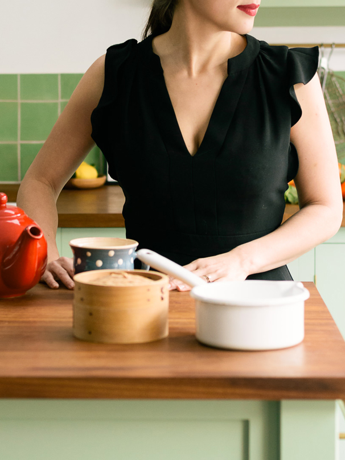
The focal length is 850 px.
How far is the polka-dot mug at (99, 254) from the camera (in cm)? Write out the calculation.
Opposite edges: (71, 249), (137, 244)
True size: about 10.0 cm
Size in pixels = sqrt((137 - 71)^2 + (249 - 244)^2) = 66 px
Depth = focal length * true size / size in pixels = 850 * 10.0 / 66 = 128.8 cm
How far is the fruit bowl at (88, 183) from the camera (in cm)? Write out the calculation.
Opposite edges: (66, 184), (106, 182)
True size: about 13.0 cm
Size in pixels = sqrt((106 - 66)^2 + (184 - 182)^2) = 40 px
Depth = focal length * true size / size in pixels = 850 * 13.0 / 40 = 276.2 cm
